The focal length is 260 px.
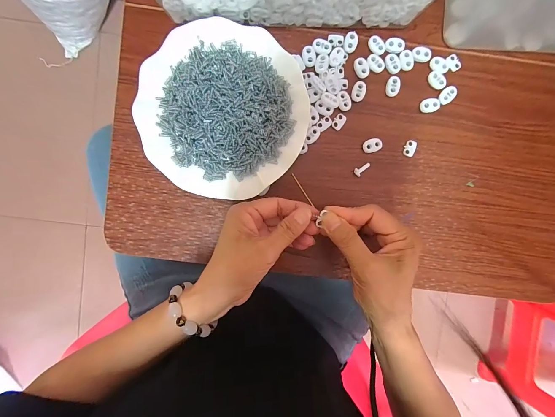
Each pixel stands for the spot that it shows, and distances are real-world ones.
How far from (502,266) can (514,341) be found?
70.1 cm

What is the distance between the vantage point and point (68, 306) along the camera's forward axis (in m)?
0.952

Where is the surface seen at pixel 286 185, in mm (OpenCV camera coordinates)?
(11, -27, 314)

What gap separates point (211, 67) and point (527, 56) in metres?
0.366

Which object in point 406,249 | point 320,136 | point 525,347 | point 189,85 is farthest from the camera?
point 525,347

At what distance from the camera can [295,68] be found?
0.287 m

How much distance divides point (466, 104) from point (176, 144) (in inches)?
13.48

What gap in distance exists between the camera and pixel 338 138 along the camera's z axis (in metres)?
0.313

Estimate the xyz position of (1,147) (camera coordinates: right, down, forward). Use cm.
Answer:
(-96.4, -21.3, 91.4)

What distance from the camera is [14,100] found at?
3.008 ft

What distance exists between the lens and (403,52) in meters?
0.303

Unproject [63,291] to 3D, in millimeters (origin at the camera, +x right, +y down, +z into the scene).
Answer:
(-775, 301, 948)

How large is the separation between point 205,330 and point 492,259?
34.8 centimetres

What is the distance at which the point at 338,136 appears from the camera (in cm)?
31.3

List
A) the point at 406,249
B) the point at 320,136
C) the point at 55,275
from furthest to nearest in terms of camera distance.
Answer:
the point at 55,275
the point at 320,136
the point at 406,249

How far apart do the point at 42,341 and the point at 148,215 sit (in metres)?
0.973

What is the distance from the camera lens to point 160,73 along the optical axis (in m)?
0.288

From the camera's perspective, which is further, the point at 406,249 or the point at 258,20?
the point at 258,20

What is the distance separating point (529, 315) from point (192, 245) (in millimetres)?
952

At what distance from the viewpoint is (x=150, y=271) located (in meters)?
0.428

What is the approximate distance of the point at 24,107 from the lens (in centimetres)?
92.7

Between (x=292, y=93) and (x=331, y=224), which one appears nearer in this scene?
(x=331, y=224)
